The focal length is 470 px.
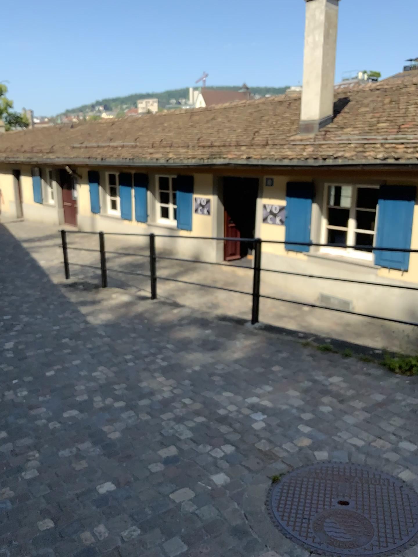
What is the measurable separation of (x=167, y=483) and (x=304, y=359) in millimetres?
2078

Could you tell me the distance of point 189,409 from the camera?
337cm

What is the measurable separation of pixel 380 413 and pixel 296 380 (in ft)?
2.57

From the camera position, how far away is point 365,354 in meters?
4.17

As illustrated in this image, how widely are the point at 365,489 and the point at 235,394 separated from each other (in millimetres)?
1389

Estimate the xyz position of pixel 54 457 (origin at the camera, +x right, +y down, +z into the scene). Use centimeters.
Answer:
(-93, 108, 282)

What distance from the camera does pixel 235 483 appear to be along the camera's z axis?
2457mm

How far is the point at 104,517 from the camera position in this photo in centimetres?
225

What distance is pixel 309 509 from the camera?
221cm

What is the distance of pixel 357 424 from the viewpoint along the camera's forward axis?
2996mm

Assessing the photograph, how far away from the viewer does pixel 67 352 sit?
15.6 feet

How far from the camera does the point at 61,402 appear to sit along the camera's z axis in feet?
11.7

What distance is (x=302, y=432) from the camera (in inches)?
115

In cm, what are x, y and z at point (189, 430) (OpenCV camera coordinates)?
(-13, 100, 305)

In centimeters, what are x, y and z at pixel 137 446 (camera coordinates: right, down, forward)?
(-45, 104, 289)

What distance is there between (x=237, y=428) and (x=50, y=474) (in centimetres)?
115
